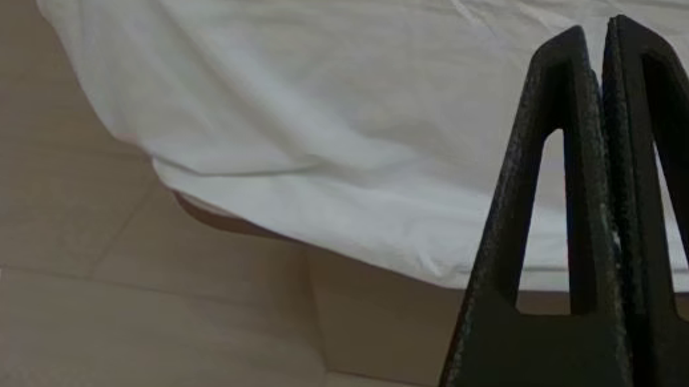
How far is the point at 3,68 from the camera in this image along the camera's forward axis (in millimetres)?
1369

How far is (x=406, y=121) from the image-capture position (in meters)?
0.594

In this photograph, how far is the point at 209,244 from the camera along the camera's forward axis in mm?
1069

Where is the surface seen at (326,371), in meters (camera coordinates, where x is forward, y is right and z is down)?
(0.925, -0.014, 0.177)

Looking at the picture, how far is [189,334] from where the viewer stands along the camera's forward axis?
980 millimetres

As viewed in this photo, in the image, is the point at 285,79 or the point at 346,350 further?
the point at 346,350

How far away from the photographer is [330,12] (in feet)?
1.837

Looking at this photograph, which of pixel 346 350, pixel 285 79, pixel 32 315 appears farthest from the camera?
pixel 32 315

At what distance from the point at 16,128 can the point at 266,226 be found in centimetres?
72.9

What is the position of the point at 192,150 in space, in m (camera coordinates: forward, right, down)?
(0.670, -0.108, -0.033)

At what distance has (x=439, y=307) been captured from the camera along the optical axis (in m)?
0.803

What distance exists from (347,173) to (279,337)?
372mm

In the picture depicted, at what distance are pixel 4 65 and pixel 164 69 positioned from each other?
825 mm

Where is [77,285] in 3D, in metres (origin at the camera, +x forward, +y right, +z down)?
(1.052, -0.286, 0.096)

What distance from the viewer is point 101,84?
0.682m

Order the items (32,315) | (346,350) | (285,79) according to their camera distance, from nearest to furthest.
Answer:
1. (285,79)
2. (346,350)
3. (32,315)

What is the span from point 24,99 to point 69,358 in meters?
0.474

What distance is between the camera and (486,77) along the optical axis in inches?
21.53

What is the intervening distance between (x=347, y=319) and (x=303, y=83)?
1.053 feet

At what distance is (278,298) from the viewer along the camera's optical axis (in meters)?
0.995

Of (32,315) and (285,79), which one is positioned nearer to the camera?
(285,79)

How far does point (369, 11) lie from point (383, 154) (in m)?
0.113
